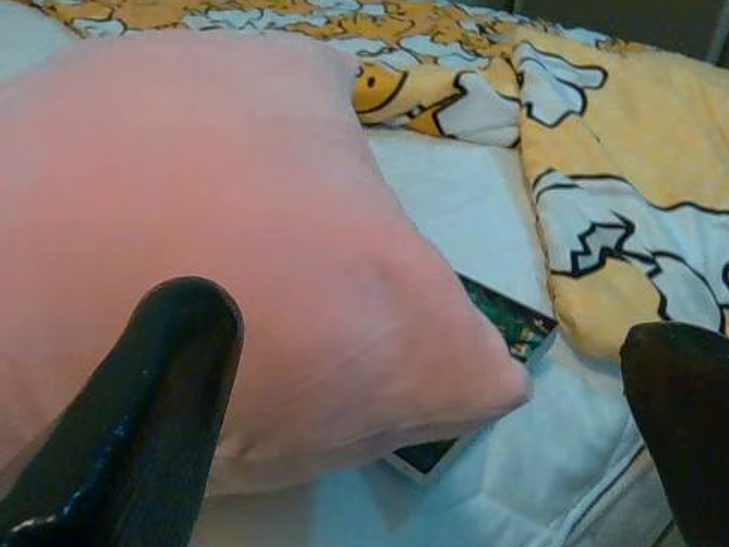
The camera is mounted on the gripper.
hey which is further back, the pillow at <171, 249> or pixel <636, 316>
pixel <636, 316>
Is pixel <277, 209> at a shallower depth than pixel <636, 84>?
yes
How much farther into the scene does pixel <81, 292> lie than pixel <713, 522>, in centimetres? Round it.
13 cm
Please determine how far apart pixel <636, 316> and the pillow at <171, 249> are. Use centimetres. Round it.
32 cm
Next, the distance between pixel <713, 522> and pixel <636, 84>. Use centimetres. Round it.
64 cm
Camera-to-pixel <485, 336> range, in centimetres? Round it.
22 cm
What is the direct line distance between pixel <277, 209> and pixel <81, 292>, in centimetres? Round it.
7 cm
